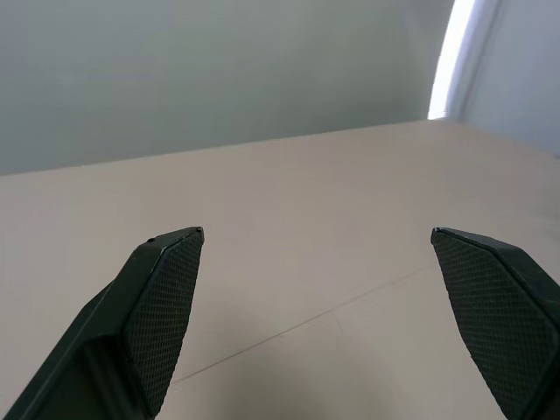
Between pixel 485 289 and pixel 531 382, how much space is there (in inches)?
0.78

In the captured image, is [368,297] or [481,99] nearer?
[368,297]

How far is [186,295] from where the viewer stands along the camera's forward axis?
0.287ft

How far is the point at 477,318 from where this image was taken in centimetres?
7.9

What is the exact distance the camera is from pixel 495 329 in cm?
7.3

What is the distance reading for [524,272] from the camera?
68 millimetres

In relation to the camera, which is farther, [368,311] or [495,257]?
[368,311]

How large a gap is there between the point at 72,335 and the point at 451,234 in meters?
0.09

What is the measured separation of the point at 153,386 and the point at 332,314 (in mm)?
270

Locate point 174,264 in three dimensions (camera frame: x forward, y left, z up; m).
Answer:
(0.079, 0.024, -0.012)

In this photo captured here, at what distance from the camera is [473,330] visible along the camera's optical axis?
8.1 centimetres

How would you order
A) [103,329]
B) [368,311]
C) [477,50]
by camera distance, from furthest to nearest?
[477,50]
[368,311]
[103,329]

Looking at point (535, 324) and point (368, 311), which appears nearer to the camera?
point (535, 324)

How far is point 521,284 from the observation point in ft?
0.22

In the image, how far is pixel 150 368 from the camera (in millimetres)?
67

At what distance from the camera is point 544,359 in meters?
0.06

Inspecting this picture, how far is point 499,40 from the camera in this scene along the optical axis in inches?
34.78

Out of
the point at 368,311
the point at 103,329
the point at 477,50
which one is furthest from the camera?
the point at 477,50

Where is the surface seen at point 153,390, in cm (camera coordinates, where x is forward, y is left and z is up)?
(6.8, 2.5, -3.6)

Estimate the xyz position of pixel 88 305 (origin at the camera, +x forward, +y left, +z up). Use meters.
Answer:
(0.063, 0.035, -0.017)

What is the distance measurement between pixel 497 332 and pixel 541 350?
12 mm

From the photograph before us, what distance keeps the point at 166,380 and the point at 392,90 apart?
3.092ft
